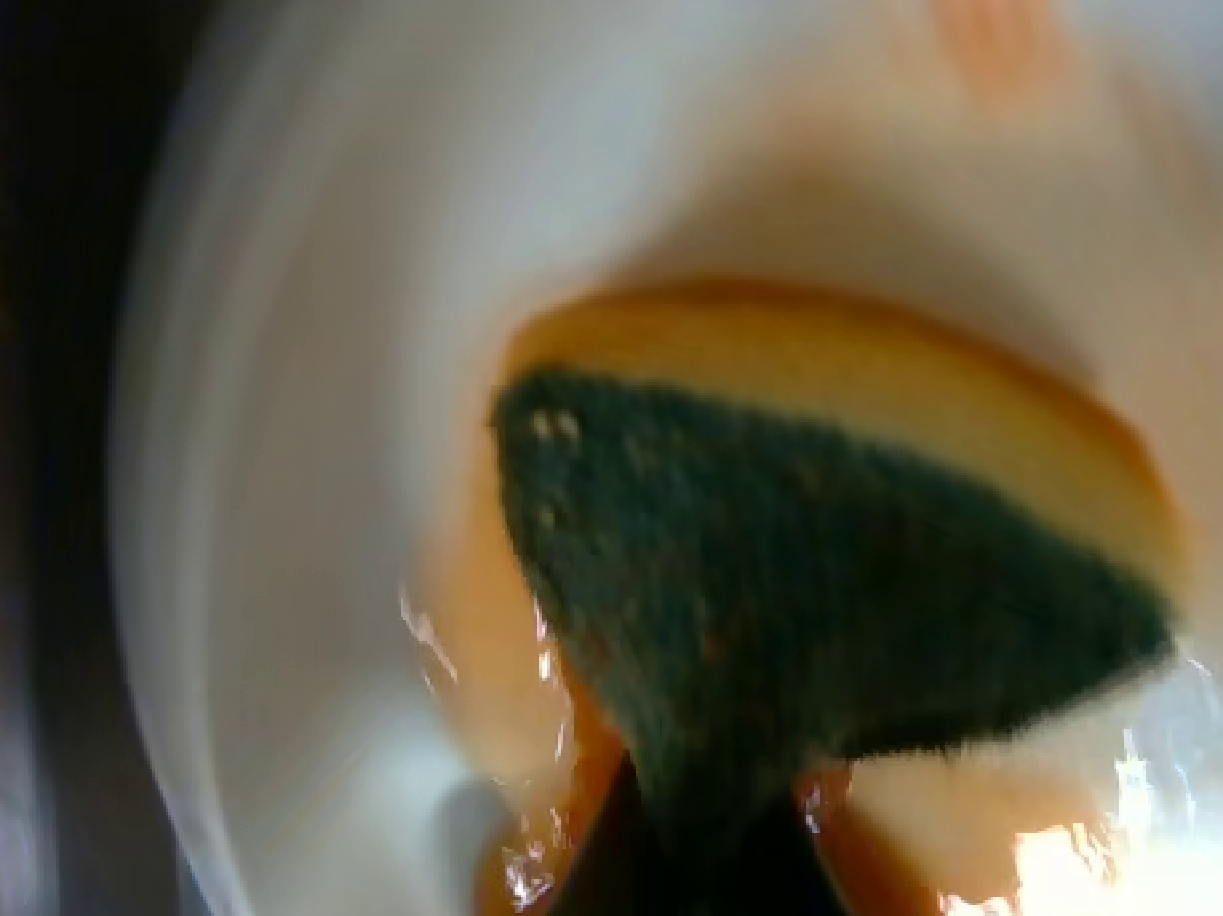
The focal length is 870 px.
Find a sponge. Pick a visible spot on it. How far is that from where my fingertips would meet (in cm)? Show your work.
Where the fingertips would meet: pixel (699, 789), depth ~ 9.5 cm
Sponge: pixel (845, 538), depth ~ 9.3 cm
Ahead = object depth - fingertip depth = 9.3 - 9.5 = -0.2 cm
Right of the fingertips ~ 1.6 cm
Down from the fingertips ~ -2.8 cm
Straight-line distance = sqrt(ahead**2 + right**2 + down**2) = sqrt((-0.2)**2 + 1.6**2 + (-2.8)**2) = 3.2 cm
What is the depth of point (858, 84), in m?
0.082
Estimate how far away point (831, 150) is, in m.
0.084
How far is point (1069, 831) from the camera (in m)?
0.101
